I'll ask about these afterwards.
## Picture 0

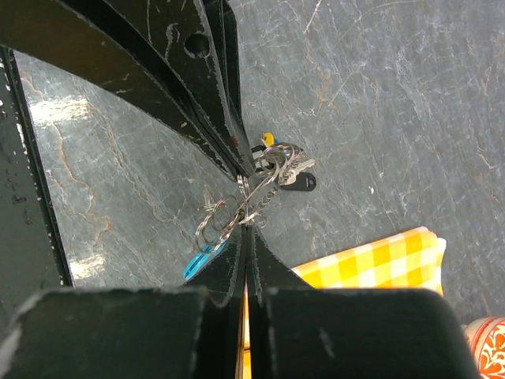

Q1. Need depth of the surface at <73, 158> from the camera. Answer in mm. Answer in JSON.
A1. {"result_mm": 273}

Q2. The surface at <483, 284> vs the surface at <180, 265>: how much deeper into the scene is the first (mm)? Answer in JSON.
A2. {"result_mm": 171}

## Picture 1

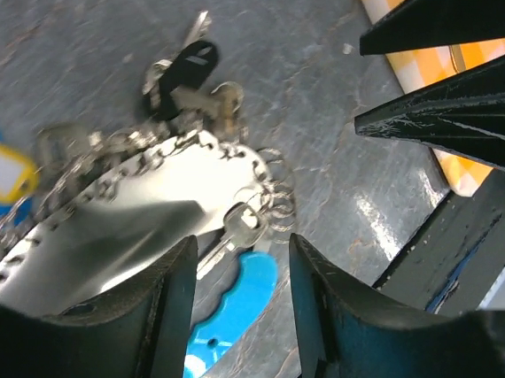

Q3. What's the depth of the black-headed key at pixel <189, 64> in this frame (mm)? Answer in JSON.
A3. {"result_mm": 166}

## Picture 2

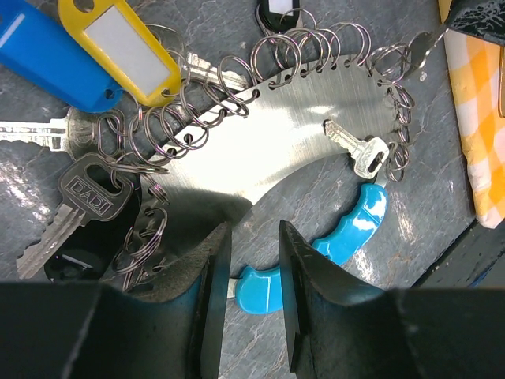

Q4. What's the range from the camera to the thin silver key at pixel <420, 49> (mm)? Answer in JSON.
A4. {"result_mm": 184}

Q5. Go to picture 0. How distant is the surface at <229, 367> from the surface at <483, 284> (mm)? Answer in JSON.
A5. {"result_mm": 566}

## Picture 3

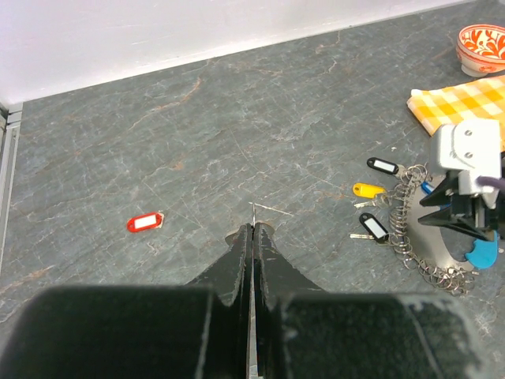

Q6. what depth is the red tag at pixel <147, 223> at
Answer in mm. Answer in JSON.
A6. {"result_mm": 436}

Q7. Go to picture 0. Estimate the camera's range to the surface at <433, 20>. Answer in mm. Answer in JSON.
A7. {"result_mm": 433}

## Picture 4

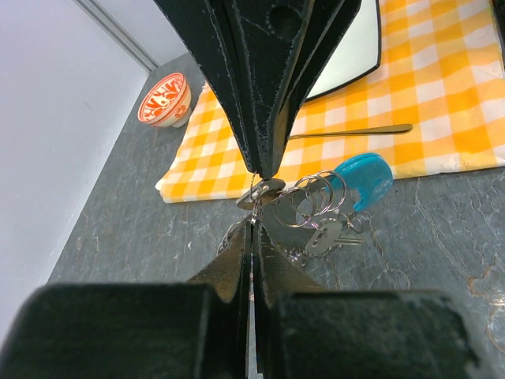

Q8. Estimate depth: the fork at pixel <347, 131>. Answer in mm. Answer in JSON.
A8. {"result_mm": 354}

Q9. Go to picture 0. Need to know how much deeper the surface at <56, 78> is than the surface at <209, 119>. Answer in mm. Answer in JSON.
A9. {"result_mm": 147}

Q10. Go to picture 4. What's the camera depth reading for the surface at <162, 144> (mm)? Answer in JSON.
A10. {"result_mm": 591}

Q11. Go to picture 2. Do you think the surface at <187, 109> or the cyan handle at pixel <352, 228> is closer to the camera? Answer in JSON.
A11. {"result": "surface at <187, 109>"}

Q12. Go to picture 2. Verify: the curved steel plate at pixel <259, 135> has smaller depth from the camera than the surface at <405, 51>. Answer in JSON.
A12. {"result": true}

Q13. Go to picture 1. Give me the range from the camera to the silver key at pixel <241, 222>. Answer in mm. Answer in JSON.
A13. {"result_mm": 199}

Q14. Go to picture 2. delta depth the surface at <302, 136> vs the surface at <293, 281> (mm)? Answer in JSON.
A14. {"result_mm": 69}

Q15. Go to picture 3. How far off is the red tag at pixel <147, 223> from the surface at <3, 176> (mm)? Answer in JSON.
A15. {"result_mm": 275}

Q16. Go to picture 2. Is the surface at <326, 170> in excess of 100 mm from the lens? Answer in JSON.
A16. {"result": true}

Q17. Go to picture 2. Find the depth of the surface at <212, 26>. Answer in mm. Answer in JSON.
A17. {"result_mm": 134}

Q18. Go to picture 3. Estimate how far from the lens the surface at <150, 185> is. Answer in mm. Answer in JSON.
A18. {"result_mm": 477}

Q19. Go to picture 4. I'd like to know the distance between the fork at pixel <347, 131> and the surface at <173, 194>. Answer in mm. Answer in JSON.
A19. {"result_mm": 261}

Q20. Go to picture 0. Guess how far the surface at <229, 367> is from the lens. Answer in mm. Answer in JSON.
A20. {"result_mm": 65}

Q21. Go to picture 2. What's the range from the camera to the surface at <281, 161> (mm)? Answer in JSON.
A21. {"result_mm": 164}

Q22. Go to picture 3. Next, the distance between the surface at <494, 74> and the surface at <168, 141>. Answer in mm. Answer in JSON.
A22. {"result_mm": 627}

